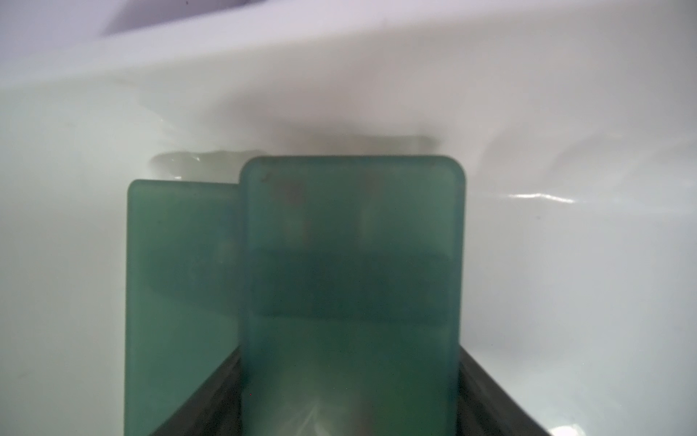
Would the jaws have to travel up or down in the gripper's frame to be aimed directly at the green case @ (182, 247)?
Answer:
Shift up.
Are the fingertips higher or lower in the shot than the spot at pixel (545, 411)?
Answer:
In the shot, the fingertips appear higher than the spot at pixel (545, 411).
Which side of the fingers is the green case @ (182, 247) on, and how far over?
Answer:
Best guess: 7.6 centimeters left.
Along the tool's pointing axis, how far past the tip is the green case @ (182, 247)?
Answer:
Approximately 3.2 centimeters.
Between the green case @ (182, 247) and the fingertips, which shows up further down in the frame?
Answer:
The fingertips are further down in the frame.
